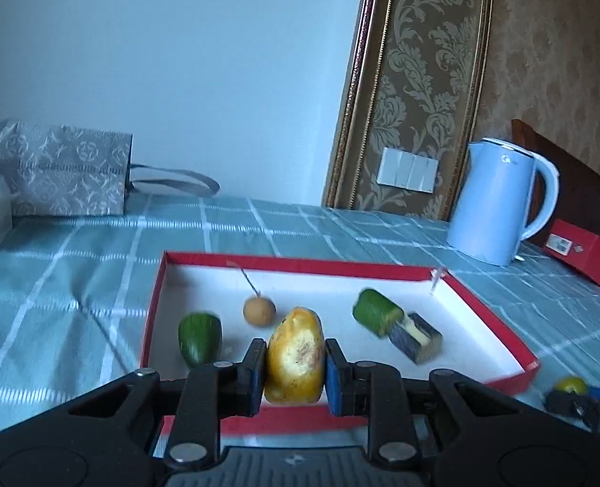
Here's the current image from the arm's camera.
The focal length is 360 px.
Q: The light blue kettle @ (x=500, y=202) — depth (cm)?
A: Roughly 59.3 cm
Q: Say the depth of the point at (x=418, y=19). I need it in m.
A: Roughly 0.708 m
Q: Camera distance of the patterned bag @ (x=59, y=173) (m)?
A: Roughly 0.406 m
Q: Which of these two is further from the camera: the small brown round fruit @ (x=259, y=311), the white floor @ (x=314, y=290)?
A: The white floor
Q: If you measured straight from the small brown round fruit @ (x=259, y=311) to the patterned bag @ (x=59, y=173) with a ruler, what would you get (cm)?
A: Roughly 36.1 cm
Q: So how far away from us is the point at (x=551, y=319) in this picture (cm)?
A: Roughly 42.7 cm
